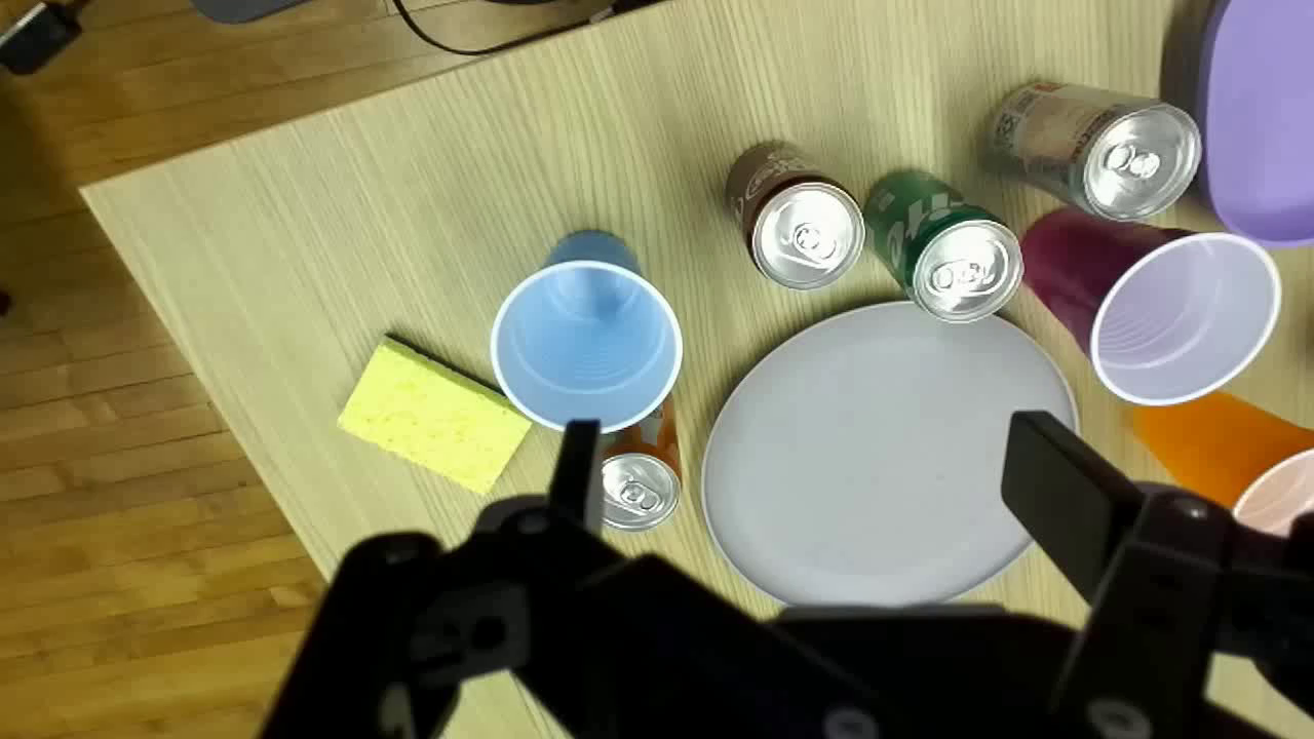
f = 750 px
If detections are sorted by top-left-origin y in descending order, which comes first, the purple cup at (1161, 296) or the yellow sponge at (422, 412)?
the yellow sponge

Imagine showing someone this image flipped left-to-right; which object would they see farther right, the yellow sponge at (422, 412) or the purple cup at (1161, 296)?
the yellow sponge

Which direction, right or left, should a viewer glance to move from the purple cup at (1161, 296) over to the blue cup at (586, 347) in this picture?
left

